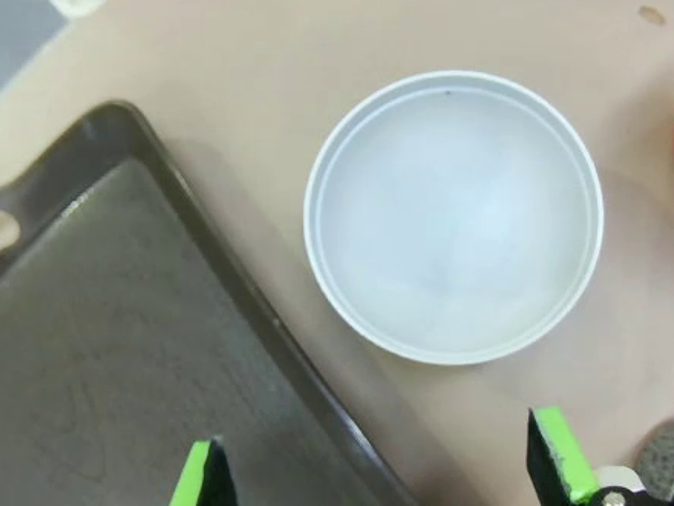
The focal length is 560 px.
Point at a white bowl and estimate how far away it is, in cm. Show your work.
Pixel: (455, 212)
Edges: (454, 71), (454, 364)
Span in pixels = 364 − 71 = 293 px
Actual span ≈ 12.9 cm
Distance from the camera = focal length × actual span / span in pixels = 560 × 12.9 / 293 = 24.7 cm
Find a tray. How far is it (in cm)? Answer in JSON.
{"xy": [40, 408], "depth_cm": 24.0}
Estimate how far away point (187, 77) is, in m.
0.268
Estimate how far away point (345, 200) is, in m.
0.242
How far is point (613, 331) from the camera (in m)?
0.238
